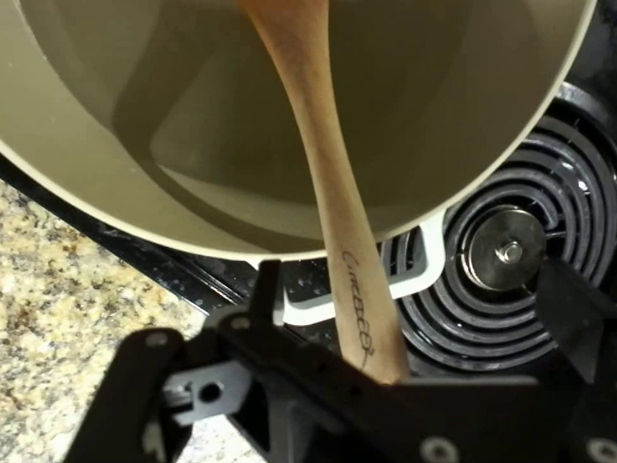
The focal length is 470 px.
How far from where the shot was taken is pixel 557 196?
32.5 centimetres

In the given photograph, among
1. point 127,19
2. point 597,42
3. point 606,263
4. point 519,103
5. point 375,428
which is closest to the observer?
point 375,428

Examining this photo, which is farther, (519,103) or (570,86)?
(570,86)

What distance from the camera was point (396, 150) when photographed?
0.24m

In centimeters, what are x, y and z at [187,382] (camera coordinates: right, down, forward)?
(-2.8, 3.5, 10.9)

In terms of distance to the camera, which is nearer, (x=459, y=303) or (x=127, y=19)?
(x=127, y=19)

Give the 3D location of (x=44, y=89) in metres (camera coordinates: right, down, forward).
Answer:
(-0.110, -0.059, 0.200)

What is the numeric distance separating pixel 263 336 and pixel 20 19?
7.34 inches

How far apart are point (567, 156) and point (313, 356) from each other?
0.29 m

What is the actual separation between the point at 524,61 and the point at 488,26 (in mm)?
34

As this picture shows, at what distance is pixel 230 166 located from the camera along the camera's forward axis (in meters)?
0.24

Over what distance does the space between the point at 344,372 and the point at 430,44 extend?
8.19 inches

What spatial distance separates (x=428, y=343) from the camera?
34.0 centimetres

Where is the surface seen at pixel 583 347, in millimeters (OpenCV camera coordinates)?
(78, 33, 130)

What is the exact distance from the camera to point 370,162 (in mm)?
240

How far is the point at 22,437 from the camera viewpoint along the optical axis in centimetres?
36.8

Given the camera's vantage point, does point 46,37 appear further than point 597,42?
No

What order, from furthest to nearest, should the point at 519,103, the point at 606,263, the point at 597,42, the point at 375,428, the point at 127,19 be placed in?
the point at 606,263 > the point at 597,42 > the point at 127,19 > the point at 519,103 > the point at 375,428

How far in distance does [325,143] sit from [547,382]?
311 millimetres

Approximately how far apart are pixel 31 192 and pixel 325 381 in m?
0.24

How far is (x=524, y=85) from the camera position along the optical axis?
201 mm

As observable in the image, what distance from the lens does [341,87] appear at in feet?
0.83

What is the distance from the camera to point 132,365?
0.326ft
